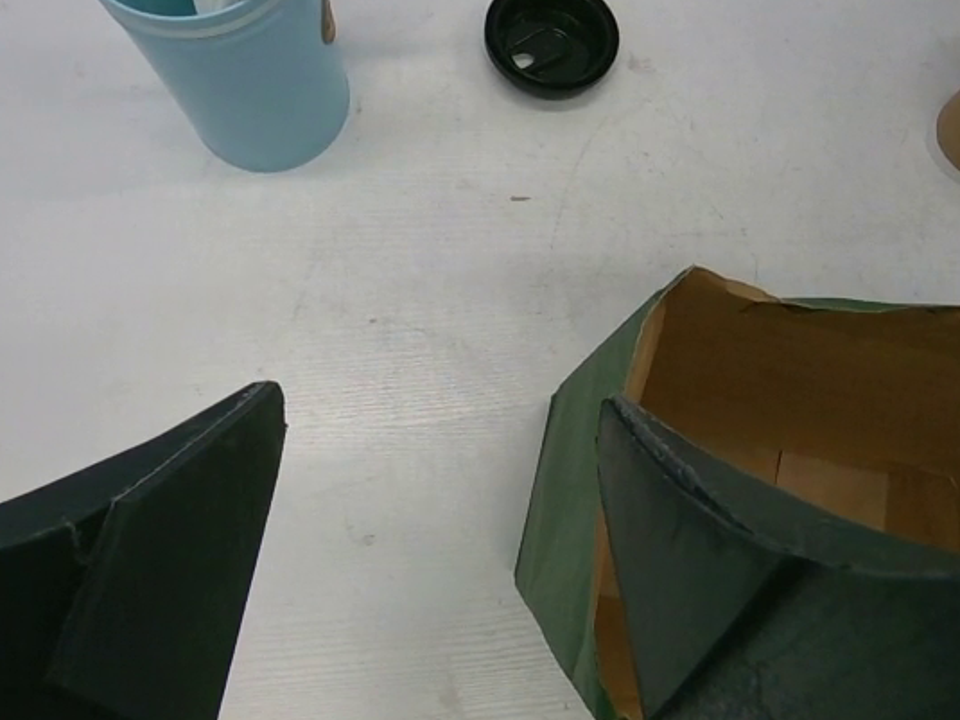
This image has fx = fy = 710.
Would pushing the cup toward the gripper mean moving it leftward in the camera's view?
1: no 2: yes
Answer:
1
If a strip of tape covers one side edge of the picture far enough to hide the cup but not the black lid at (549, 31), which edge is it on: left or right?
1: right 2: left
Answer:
2
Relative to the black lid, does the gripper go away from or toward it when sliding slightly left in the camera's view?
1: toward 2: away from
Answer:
2
